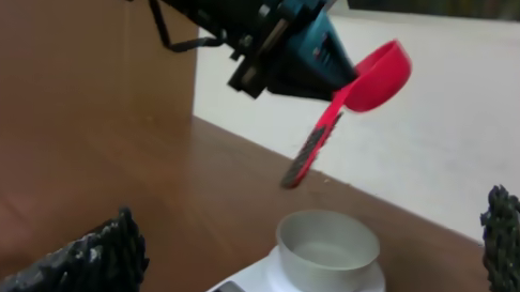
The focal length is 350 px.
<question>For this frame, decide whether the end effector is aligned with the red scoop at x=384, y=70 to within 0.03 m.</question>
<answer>No</answer>
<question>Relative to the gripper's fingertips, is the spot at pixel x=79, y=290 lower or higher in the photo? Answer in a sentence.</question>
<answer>The spot at pixel x=79, y=290 is lower in the photo.</answer>
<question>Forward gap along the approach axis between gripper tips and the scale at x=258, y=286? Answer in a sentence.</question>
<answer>The gripper's remaining advance to be level with the scale at x=258, y=286 is 20.5 cm.</answer>
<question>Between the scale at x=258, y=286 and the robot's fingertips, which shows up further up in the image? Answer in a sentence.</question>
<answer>In the image, the robot's fingertips appear further up.</answer>
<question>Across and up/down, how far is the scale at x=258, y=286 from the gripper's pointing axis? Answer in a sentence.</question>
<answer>To center the scale at x=258, y=286 on the tool axis, the gripper moves 5.3 cm to the left and 27.5 cm down.</answer>
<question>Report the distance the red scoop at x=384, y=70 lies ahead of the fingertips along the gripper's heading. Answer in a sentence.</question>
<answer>Looking down the gripper's axis, the fingertips are behind the red scoop at x=384, y=70 by 16.5 cm.</answer>
